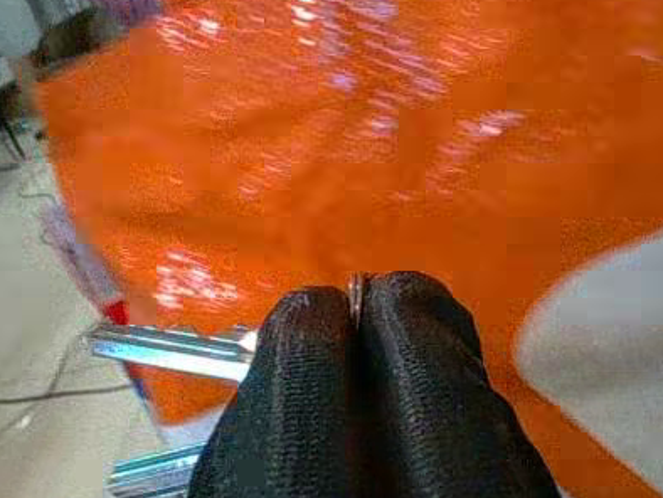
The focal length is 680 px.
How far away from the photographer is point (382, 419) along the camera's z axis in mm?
69

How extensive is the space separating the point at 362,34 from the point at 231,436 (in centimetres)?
12.4

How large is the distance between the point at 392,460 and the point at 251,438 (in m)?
0.013

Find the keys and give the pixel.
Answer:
(164, 350)

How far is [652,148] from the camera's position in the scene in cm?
15.7

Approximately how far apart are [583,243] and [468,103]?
4.5 cm

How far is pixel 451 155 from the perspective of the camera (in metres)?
0.170

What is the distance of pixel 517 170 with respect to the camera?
16.7cm

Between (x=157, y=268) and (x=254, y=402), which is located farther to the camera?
(x=157, y=268)

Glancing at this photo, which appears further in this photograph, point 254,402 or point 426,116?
point 426,116

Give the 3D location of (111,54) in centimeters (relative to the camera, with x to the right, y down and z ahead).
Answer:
(-6.8, -6.0, 20.5)

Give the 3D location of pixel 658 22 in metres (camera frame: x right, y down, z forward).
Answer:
(0.068, -0.047, 0.145)

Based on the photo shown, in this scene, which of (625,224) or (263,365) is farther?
(625,224)

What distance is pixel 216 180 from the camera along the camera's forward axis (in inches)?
7.67

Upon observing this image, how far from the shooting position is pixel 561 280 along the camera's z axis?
176 millimetres

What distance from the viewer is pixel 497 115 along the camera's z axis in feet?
0.536

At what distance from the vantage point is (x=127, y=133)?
0.699 ft

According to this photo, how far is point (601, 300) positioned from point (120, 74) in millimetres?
152
